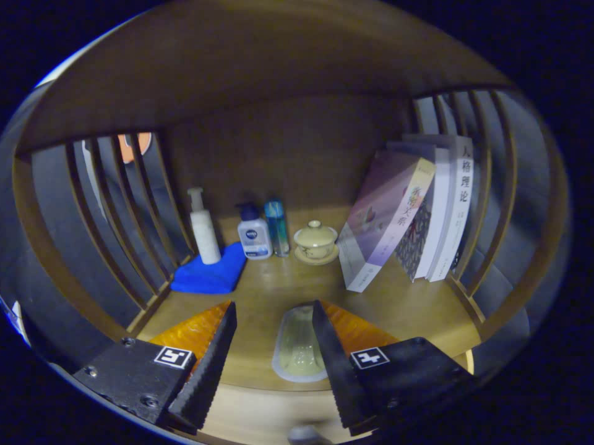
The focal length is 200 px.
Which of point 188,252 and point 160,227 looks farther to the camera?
point 188,252

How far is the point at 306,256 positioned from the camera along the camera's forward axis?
0.370m

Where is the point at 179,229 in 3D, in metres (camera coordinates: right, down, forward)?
(-0.278, 0.019, 0.416)

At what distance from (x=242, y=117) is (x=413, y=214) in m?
0.338

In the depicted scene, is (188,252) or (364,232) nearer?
(364,232)

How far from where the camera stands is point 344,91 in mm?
271

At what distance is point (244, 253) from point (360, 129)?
1.218ft

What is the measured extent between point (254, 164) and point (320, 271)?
26.1 centimetres

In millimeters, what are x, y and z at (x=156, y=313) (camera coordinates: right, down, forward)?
(-246, 188, 250)

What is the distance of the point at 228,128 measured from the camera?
32.1 centimetres

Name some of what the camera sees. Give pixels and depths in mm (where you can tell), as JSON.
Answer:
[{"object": "lidded cup", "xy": [315, 241], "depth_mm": 348}, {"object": "thin blue bottle", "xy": [277, 225], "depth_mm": 380}, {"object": "white pump bottle", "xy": [203, 228], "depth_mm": 372}, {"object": "small pale dish", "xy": [298, 352]}, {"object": "blue cloth", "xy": [208, 275], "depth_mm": 326}, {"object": "small white bottle", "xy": [254, 233], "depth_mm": 376}]

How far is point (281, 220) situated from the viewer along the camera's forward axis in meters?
0.376

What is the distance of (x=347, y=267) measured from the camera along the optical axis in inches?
12.57

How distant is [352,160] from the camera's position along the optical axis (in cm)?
35.1

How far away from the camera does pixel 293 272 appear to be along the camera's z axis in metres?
0.359

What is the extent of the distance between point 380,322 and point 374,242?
5.14 inches

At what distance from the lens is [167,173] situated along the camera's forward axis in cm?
34.8

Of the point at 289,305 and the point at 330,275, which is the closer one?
the point at 289,305
